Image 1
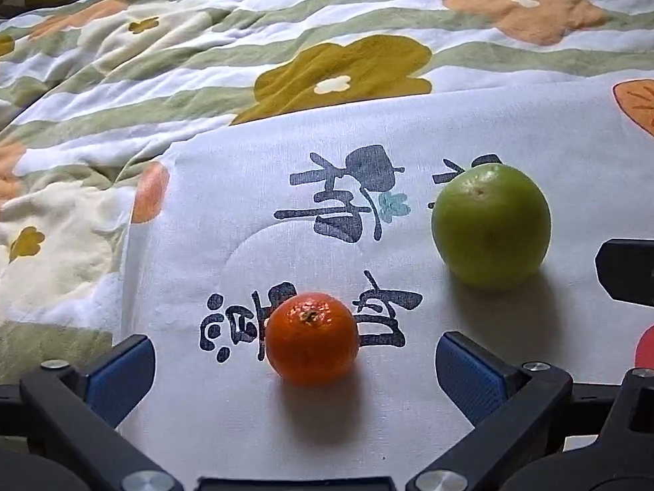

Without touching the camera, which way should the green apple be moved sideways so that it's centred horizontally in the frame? left
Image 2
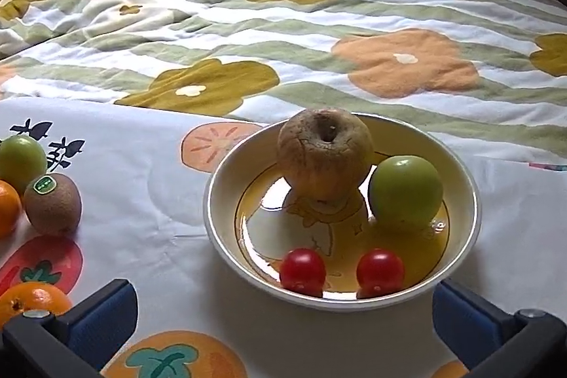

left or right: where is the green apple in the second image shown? right
